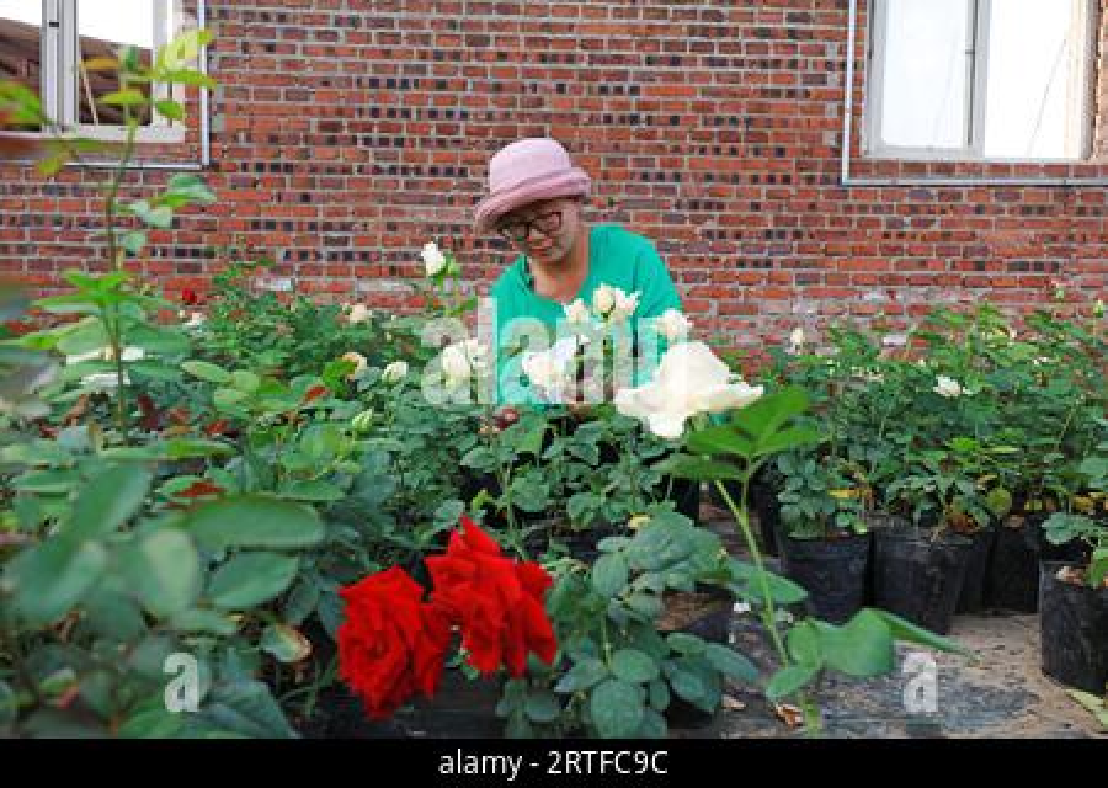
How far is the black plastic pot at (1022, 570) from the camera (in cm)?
264.6
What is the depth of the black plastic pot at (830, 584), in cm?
244.5
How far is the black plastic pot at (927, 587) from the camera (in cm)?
240.2
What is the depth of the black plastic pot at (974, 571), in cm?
258.8
